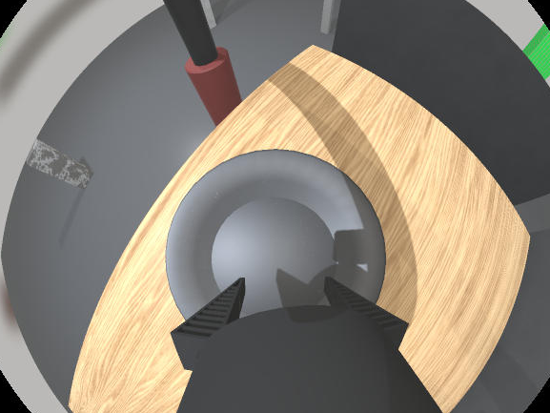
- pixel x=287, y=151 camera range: 0.24 metres
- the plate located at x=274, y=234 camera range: 0.24 metres
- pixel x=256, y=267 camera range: 0.23 metres
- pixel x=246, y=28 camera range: 1.50 metres
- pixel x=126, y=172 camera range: 1.20 metres
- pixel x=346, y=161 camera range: 0.26 metres
